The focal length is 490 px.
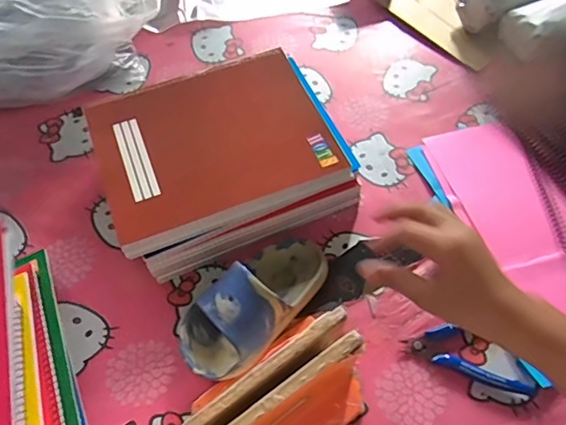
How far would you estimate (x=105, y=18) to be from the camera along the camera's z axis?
63.6cm

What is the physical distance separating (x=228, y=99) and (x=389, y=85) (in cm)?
25.3

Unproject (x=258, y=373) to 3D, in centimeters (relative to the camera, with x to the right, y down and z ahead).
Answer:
(-1.9, 12.5, 38.4)

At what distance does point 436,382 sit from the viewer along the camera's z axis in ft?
1.577

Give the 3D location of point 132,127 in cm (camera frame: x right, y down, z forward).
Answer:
(-17.0, -9.5, 55.6)

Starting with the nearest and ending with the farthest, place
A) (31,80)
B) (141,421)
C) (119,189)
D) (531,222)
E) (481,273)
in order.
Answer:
(481,273) → (141,421) → (119,189) → (531,222) → (31,80)

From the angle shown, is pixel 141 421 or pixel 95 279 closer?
pixel 141 421

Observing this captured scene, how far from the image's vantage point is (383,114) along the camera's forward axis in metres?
0.671

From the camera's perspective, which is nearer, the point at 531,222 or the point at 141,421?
the point at 141,421

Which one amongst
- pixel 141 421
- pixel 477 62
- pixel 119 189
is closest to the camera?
pixel 141 421

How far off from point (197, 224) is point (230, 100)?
6.39 inches

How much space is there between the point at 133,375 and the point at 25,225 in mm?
234

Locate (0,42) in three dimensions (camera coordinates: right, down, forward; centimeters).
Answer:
(-34.3, -20.6, 59.8)

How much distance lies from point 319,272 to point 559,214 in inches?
11.45

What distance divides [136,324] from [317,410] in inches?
8.07

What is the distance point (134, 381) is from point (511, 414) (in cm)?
36.3

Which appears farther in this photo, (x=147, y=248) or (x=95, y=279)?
(x=95, y=279)

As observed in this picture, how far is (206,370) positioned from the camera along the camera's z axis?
46.7 cm

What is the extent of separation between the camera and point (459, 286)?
370 mm

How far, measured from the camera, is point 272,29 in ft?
2.514

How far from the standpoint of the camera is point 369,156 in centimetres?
63.0

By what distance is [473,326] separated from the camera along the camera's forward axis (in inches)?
14.68

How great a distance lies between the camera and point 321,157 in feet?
1.755
